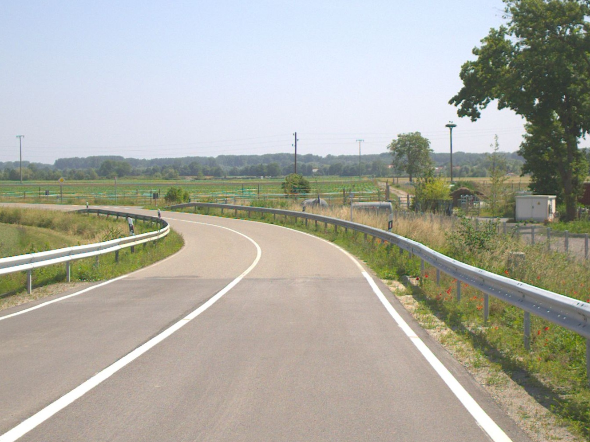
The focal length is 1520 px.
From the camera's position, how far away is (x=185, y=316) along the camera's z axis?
22165 millimetres

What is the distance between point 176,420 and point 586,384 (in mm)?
4371

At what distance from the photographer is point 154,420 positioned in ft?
36.5

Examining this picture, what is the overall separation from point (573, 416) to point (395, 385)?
2568 mm

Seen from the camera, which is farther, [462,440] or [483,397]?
[483,397]

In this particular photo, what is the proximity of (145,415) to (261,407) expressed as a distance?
101 cm

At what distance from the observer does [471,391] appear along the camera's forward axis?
44.1 ft

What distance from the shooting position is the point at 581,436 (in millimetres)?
10819

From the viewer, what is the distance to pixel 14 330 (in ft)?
65.8

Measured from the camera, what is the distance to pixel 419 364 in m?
15.7

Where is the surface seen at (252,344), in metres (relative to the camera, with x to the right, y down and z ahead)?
(-0.49, 1.44, 17.80)

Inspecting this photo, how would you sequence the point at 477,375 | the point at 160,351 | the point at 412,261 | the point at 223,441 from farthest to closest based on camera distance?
the point at 412,261
the point at 160,351
the point at 477,375
the point at 223,441

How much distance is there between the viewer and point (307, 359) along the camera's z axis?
631 inches

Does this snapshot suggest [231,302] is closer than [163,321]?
No

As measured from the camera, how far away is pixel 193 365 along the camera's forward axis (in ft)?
50.2

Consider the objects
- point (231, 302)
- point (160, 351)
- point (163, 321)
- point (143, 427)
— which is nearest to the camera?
point (143, 427)

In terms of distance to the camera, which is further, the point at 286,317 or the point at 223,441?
the point at 286,317

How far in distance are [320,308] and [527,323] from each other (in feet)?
17.8

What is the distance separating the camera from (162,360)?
15.6 metres

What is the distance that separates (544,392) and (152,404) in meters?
3.71

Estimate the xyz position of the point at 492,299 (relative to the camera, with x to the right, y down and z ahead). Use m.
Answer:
(3.03, 1.20, 23.40)

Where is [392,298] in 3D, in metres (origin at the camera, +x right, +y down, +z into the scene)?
(1.74, 1.37, 27.14)

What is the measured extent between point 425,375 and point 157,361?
2.76 metres
